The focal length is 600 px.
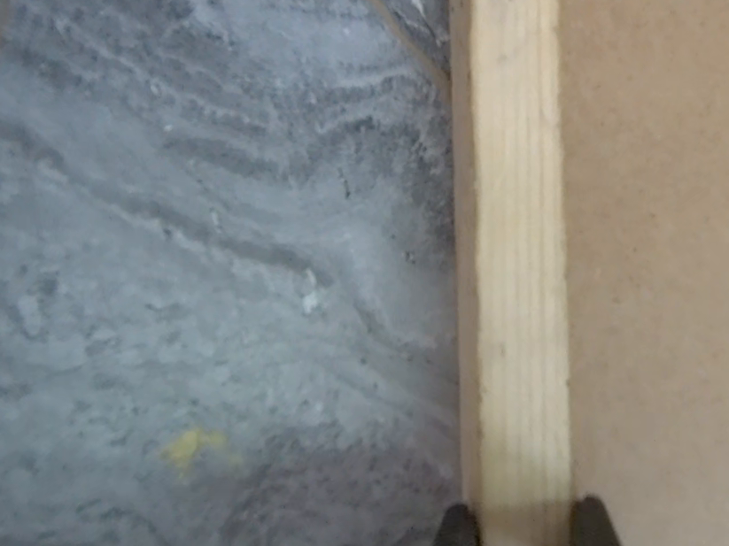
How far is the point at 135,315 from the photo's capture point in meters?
0.11

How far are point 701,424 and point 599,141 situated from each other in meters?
0.05

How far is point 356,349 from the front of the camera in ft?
0.36

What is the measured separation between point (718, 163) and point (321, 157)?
72mm

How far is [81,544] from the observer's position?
0.11m

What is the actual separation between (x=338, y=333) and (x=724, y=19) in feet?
0.29

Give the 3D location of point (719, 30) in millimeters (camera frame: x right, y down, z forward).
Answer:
(65, -42, 94)

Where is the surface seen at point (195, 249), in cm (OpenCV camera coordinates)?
(-2.6, -0.4, 10.8)

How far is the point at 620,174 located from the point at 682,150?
13mm

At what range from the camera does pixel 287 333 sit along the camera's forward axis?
10.9 cm

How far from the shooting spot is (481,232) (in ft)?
0.29

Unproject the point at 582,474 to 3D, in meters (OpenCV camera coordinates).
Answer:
(0.039, 0.034, 0.106)

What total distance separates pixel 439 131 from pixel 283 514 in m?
0.07

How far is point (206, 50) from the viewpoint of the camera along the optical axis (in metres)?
0.10

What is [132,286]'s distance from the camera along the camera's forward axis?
109 mm

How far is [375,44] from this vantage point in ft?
0.34

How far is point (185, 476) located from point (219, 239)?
0.117ft

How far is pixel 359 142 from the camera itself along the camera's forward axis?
106 mm
